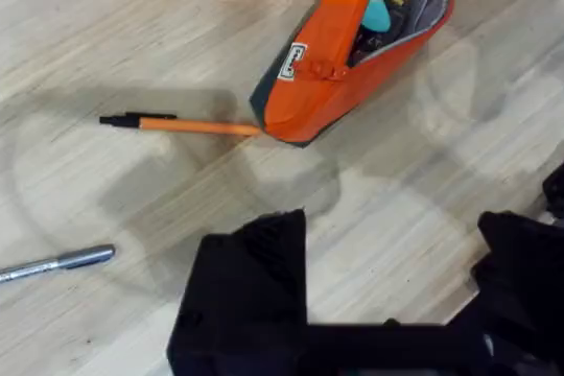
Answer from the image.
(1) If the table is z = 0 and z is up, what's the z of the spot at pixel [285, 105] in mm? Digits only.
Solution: 50
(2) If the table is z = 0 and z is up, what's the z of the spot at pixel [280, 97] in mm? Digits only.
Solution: 44
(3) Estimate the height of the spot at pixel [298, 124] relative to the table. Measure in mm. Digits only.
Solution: 60
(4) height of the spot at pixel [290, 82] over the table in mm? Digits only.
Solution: 50
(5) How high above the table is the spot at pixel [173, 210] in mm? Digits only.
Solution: 0
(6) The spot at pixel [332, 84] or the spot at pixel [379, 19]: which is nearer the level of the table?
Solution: spot at pixel [379, 19]
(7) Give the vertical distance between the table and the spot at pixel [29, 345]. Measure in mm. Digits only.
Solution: 0
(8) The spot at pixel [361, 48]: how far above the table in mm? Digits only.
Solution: 32
